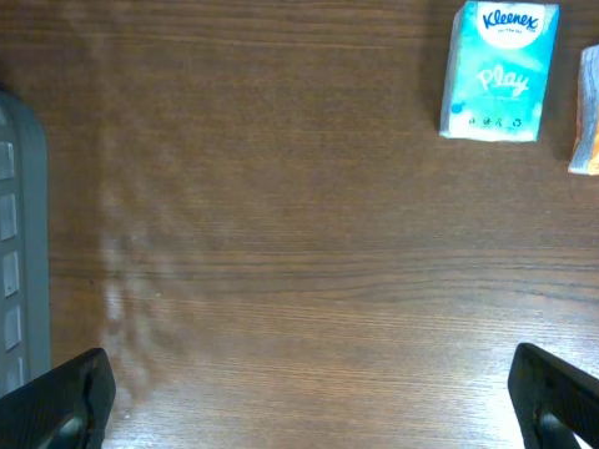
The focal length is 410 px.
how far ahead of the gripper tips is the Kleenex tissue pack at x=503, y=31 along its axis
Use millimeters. Still 180 millimeters.
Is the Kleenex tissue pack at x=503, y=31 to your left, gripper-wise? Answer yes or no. no
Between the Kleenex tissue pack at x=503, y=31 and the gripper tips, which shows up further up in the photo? In the photo, the Kleenex tissue pack at x=503, y=31 appears further up.
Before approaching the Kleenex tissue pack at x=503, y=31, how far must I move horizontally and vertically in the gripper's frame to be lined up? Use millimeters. Shift 107 millimeters to the right and 71 millimeters up.
